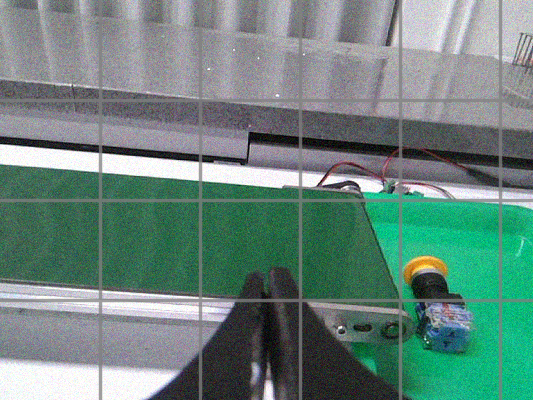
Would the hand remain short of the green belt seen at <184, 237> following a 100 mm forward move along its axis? Yes
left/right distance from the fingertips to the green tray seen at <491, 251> 235 mm to the right
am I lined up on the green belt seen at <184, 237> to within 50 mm No
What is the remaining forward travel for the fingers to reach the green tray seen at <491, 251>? About 278 mm
